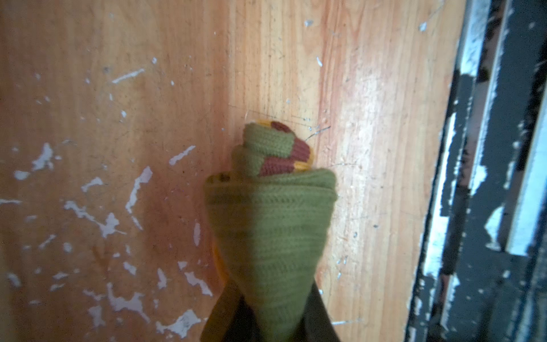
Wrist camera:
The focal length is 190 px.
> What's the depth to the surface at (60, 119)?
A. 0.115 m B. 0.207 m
A
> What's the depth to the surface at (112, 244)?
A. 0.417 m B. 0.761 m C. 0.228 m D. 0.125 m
D
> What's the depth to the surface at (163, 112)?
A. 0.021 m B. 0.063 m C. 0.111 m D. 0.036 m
C
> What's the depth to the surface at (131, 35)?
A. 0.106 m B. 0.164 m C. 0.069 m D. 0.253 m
A
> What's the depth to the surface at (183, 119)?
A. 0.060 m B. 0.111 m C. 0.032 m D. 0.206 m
B
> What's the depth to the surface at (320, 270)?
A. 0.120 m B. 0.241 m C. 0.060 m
A
